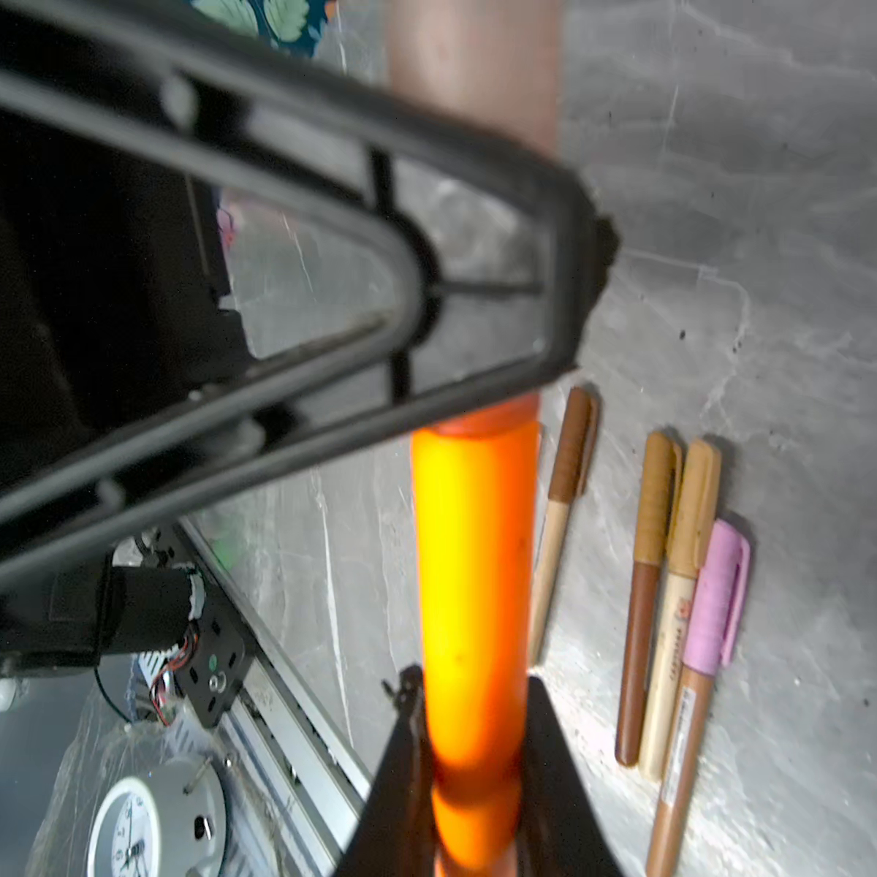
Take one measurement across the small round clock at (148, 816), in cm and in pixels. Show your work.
Physical span ≈ 8.8 cm
Endpoints: (96, 816), (224, 816)
Span in pixels = 224 - 96 = 128 px
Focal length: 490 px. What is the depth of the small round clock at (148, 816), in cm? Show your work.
Distance from the camera = focal length * physical span / span in pixels = 490 * 8.8 / 128 = 33.7 cm
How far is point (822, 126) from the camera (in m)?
0.227
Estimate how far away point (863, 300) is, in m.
0.204
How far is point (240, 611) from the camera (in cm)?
38.7
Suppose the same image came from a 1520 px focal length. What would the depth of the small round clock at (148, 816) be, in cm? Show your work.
Distance from the camera = focal length * physical span / span in pixels = 1520 * 8.8 / 128 = 104.5 cm
